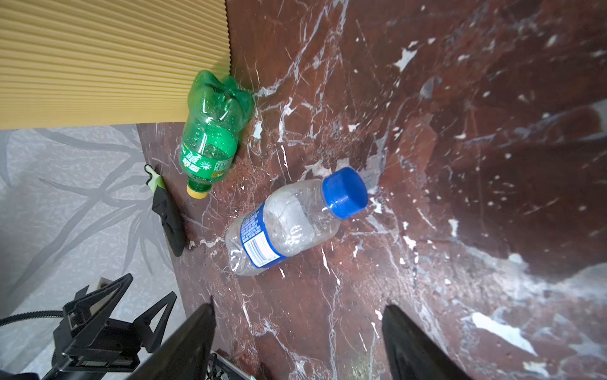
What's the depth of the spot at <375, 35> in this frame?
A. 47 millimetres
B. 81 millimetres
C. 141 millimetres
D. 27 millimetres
C. 141 millimetres
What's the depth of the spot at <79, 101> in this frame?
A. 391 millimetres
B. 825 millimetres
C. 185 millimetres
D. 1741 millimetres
C. 185 millimetres
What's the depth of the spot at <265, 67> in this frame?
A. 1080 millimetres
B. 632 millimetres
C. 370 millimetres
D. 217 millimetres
D. 217 millimetres
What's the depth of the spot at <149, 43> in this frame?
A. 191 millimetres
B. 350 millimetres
A. 191 millimetres
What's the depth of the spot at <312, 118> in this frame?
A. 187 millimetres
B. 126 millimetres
A. 187 millimetres
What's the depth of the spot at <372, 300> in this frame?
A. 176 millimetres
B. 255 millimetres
A. 176 millimetres
